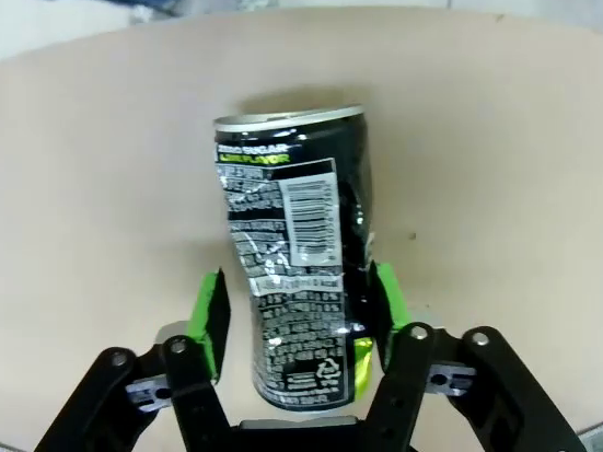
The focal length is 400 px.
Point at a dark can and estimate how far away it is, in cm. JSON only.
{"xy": [296, 178], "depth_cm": 12.4}
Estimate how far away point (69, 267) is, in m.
0.178
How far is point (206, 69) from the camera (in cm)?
14.8
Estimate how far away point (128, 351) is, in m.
0.106
